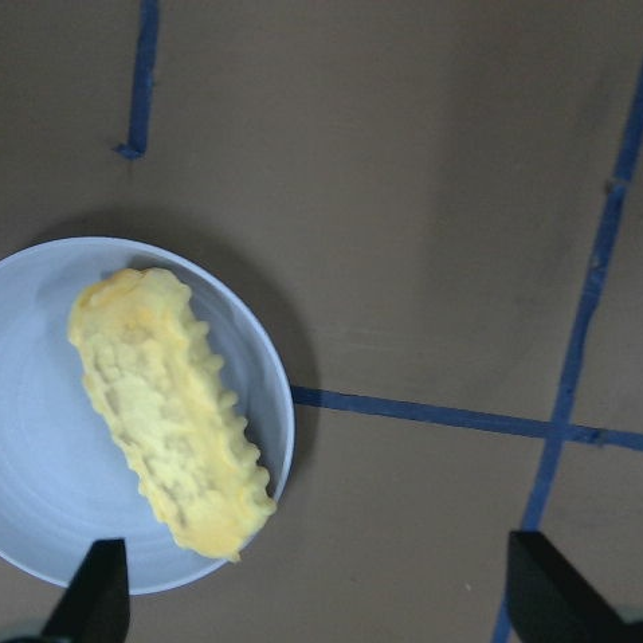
the plate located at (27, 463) left/right of gripper:
left
the plate distance along gripper axis:
8 inches
